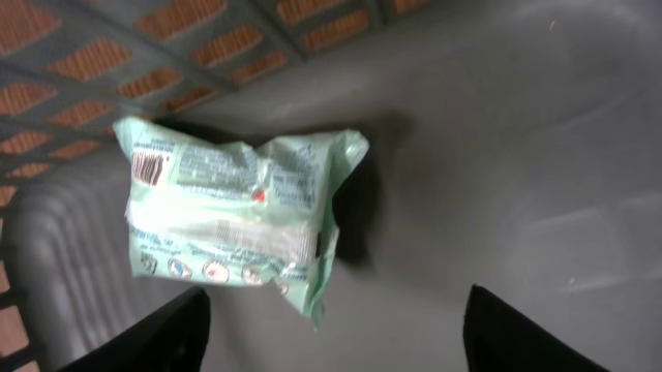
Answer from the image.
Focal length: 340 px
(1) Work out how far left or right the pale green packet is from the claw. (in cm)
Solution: 4.5 centimeters left.
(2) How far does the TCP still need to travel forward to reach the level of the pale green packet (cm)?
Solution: Approx. 6.0 centimeters.
